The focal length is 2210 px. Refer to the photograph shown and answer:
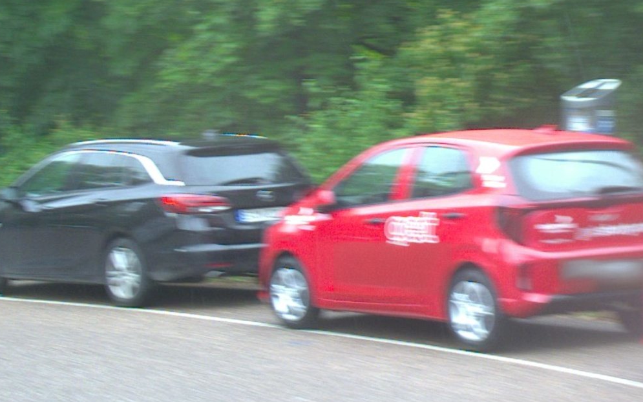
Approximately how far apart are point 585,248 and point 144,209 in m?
5.62

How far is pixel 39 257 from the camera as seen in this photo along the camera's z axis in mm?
21025

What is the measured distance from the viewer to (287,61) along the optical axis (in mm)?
25673

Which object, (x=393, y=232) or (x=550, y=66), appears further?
(x=550, y=66)

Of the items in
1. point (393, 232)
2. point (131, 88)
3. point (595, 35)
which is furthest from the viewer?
point (131, 88)

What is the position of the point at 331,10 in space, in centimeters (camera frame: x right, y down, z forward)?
(11, -215, 2521)

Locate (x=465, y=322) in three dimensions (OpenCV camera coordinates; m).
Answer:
(1.00, 0.84, 15.37)

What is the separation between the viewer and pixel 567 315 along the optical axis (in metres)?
14.7

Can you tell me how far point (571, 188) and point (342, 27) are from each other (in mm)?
14624

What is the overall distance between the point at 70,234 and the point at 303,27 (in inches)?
203

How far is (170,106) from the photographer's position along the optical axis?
3013 centimetres

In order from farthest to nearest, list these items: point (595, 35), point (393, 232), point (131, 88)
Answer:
point (131, 88)
point (595, 35)
point (393, 232)

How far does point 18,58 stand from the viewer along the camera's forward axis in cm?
3418

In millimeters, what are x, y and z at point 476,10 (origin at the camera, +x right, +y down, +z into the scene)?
(1696, -2084, 24232)

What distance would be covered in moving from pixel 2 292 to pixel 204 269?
136 inches

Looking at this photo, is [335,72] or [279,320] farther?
[335,72]

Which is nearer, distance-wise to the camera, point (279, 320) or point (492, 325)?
point (492, 325)

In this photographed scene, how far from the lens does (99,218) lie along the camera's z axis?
20.0 metres

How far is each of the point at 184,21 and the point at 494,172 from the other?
52.9ft

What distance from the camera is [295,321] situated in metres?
17.3

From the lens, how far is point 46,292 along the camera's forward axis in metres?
21.4

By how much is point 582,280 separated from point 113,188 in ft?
21.5

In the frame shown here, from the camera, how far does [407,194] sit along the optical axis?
15843 mm
